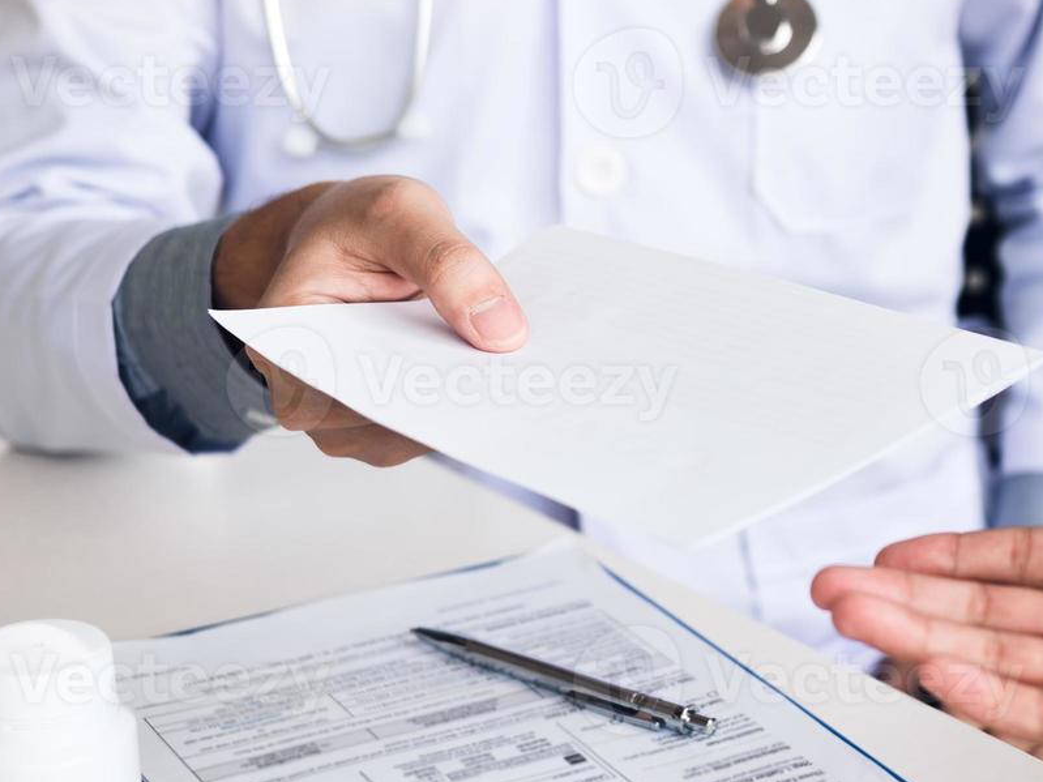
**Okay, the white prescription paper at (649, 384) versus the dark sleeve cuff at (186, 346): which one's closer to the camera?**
The white prescription paper.

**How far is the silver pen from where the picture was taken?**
884mm.

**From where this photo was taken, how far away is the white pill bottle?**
748mm.

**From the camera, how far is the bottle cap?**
744mm.

